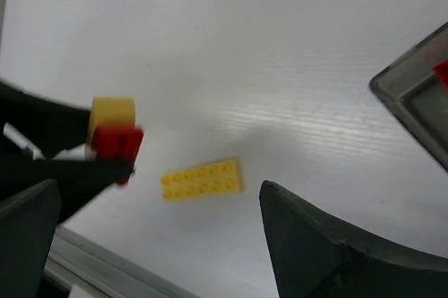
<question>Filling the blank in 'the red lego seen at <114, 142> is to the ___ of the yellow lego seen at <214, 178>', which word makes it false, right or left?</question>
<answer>right</answer>
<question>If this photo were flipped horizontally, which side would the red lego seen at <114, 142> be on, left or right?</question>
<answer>right</answer>
